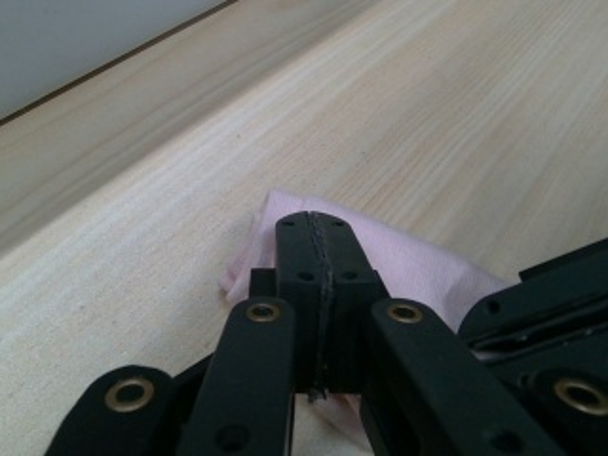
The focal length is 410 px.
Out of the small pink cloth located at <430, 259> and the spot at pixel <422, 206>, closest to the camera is the small pink cloth located at <430, 259>.
